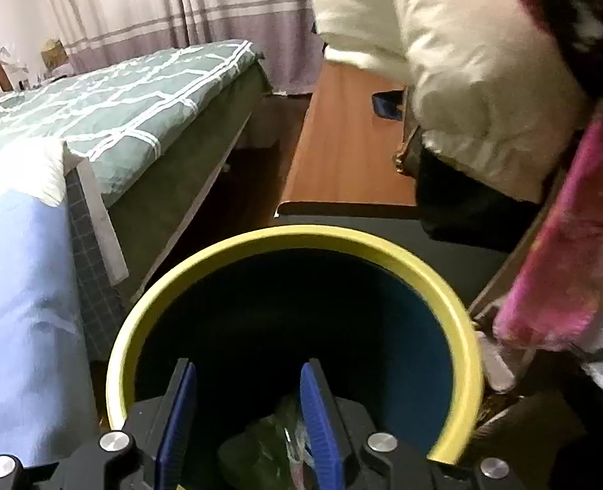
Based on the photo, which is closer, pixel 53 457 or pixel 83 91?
pixel 53 457

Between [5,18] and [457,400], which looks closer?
[457,400]

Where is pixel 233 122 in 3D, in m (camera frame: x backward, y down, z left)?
(-1.556, -0.531, 0.279)

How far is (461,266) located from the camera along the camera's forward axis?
0.45 m

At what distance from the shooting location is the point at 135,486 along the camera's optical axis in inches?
2.31

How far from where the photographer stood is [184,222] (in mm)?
1158

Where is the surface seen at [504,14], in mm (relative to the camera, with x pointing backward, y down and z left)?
(-135, -109, -99)

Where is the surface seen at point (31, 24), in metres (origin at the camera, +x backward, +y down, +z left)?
(-2.321, -2.074, 2.280)

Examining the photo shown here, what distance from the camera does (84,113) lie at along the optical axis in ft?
3.78

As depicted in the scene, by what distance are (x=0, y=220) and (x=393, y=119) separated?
764 millimetres

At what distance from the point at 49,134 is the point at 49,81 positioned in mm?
2191

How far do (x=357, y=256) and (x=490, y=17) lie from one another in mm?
198

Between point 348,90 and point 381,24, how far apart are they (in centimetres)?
83.0

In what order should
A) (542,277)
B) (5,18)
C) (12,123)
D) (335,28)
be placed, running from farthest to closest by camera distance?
1. (5,18)
2. (12,123)
3. (335,28)
4. (542,277)

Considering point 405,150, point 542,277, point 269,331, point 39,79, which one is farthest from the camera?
point 39,79

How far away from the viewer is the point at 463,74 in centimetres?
16.1

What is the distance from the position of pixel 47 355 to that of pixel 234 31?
112.47 inches

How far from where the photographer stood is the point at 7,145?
1.13m

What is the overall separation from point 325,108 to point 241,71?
2.990ft

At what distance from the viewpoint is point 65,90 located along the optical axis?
1711 millimetres

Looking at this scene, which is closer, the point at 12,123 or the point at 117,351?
the point at 117,351

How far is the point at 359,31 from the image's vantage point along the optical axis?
24.4 cm

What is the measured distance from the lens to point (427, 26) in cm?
16.8
